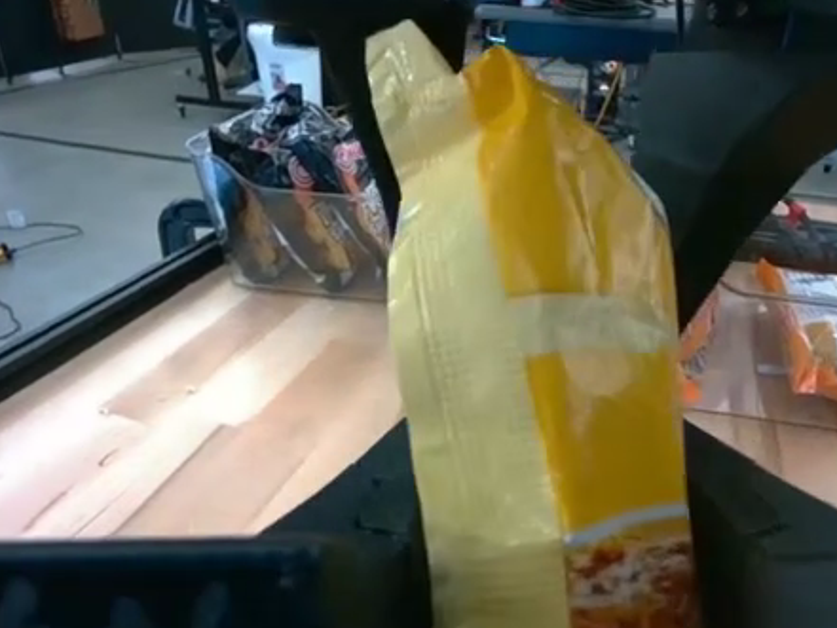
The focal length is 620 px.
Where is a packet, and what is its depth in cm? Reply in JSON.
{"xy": [532, 340], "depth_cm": 6.5}
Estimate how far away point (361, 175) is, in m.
0.444
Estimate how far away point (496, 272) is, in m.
0.067
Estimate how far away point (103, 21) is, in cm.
474.3
